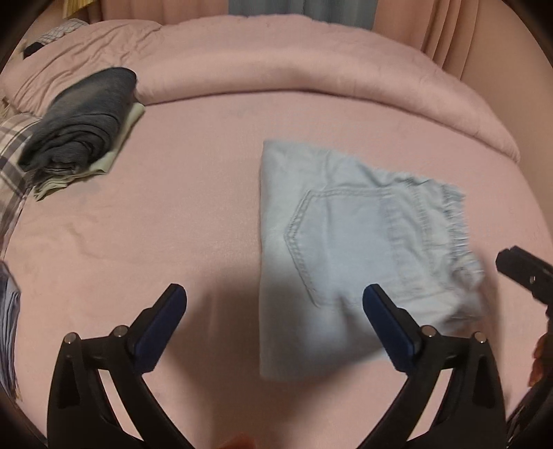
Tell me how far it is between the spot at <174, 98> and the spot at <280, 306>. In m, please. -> approximately 0.419 metres
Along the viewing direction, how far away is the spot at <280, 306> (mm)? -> approximately 146 millimetres
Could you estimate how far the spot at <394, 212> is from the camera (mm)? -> approximately 202 millimetres
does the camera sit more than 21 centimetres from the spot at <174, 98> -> yes
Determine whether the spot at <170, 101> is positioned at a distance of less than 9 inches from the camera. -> no
